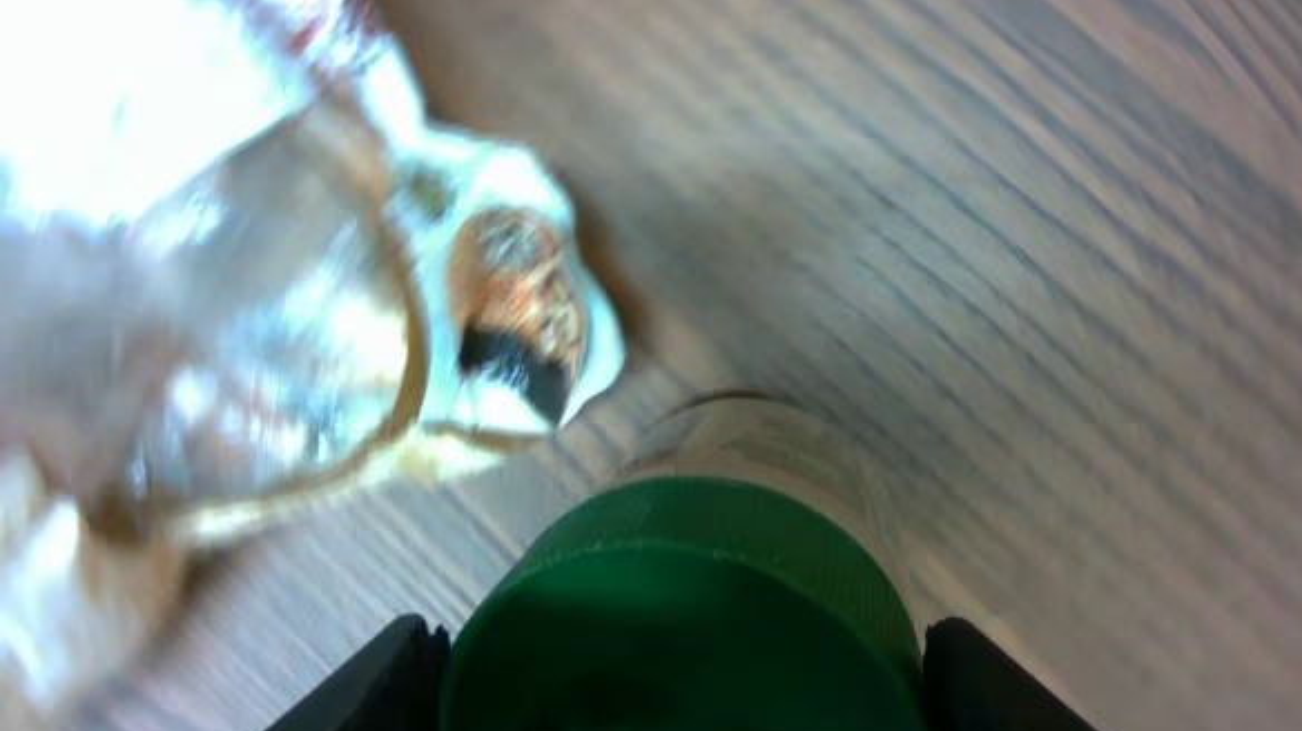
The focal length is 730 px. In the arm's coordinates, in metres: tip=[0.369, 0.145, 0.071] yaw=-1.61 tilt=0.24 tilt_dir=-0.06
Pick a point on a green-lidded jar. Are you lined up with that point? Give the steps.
Green-lidded jar: at (685, 656)
Where the gripper would land: (705, 658)
Gap right in the picture ≈ -0.002 m
Gap up in the picture ≈ 0.011 m
Picture right, in the arm's axes = (cos(yaw), sin(yaw)) = (cos(-1.61), sin(-1.61)) = (-0.039, -0.999)
Picture up, in the arm's axes = (-sin(yaw), cos(yaw)) = (0.999, -0.039)
Move = gap right × picture right + gap up × picture up = -0.002 × (-0.039, -0.999) + 0.011 × (0.999, -0.039) = (0.011, 0.002) m
Goal = tip + move = (0.369, 0.145) + (0.011, 0.002) = (0.380, 0.147) m
Distance to move = √(0.011² + 0.002²) = 0.011 m
Lined up (within 0.02 m)? 0.011 < 0.02, so yes
